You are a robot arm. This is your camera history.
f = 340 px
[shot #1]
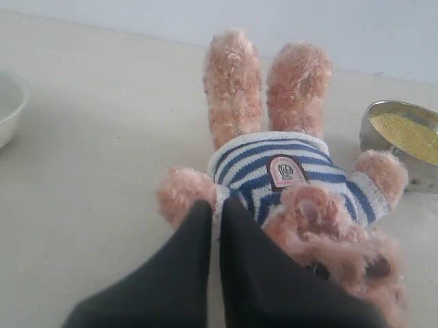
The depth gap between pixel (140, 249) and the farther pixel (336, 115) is 24 centimeters.
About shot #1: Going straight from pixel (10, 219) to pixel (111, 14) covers 46 centimeters.
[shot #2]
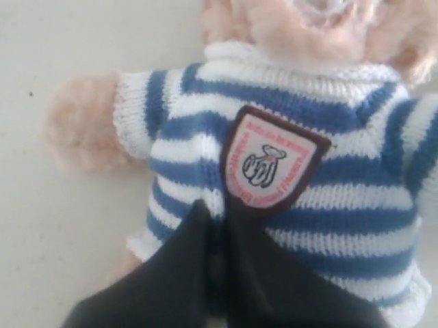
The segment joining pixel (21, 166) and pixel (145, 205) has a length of 7 centimeters.
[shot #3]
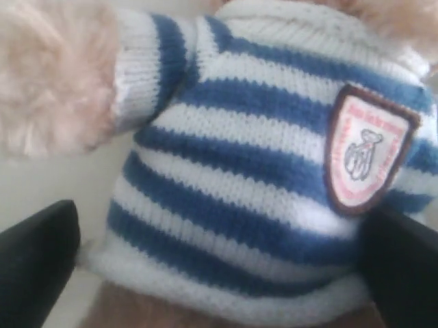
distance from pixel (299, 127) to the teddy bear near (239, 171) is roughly 2 centimeters
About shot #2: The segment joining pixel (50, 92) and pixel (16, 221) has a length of 8 centimeters.
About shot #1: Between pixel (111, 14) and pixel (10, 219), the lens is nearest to pixel (10, 219).
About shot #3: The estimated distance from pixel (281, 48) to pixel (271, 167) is 3 centimeters.
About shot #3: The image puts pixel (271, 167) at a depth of 8 centimeters.
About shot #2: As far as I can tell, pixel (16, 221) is 19 centimeters from the camera.
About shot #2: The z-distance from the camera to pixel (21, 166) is 19 centimeters.
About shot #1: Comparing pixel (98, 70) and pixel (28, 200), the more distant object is pixel (98, 70).
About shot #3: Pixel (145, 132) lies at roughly 9 centimeters from the camera.
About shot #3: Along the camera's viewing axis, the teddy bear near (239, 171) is 8 centimeters out.
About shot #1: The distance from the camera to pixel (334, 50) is 66 centimeters.
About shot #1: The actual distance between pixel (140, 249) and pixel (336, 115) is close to 38 centimeters.
